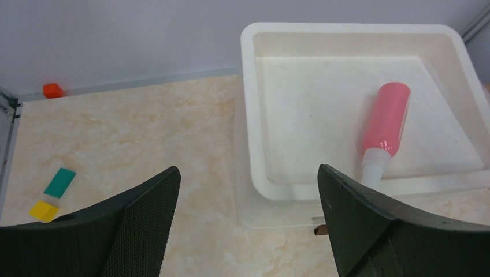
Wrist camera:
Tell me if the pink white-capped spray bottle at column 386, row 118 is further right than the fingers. yes
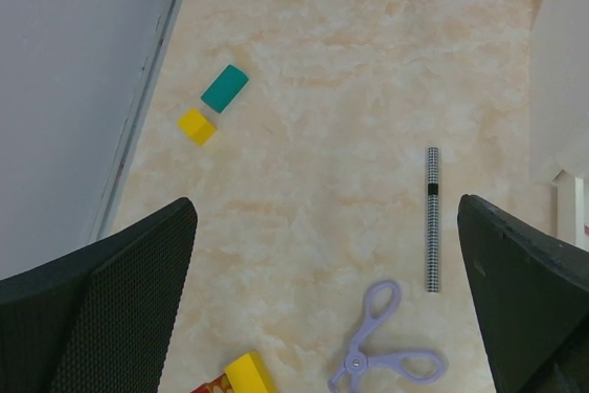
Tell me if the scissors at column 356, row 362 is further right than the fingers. yes
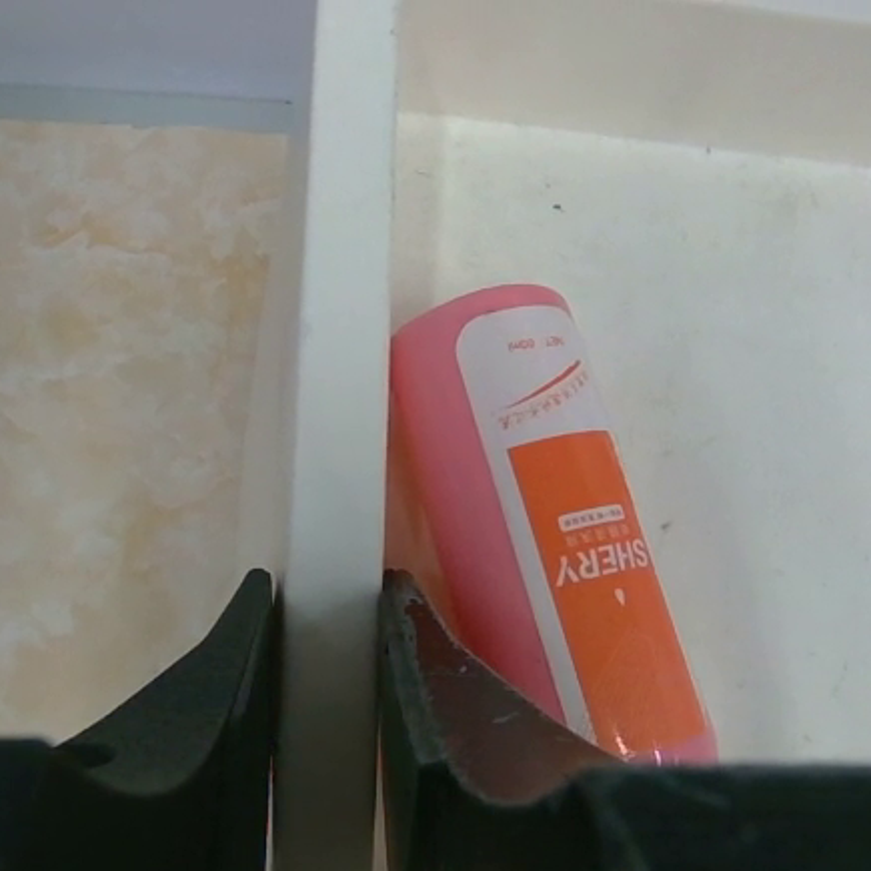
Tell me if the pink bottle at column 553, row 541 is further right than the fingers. yes
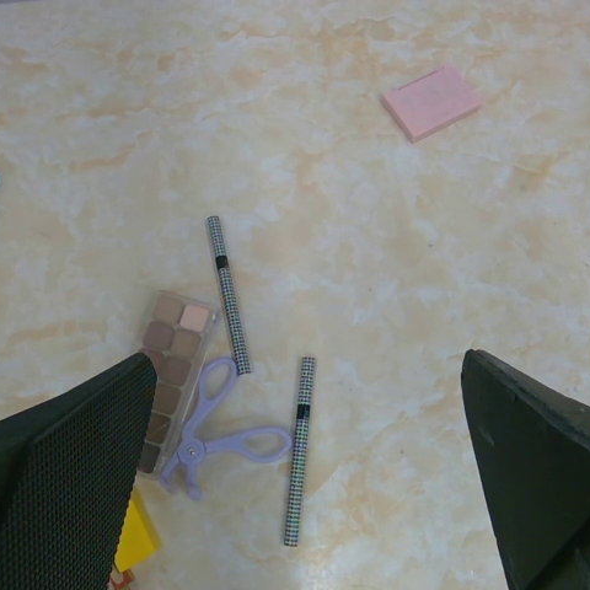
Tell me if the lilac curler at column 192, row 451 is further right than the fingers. no
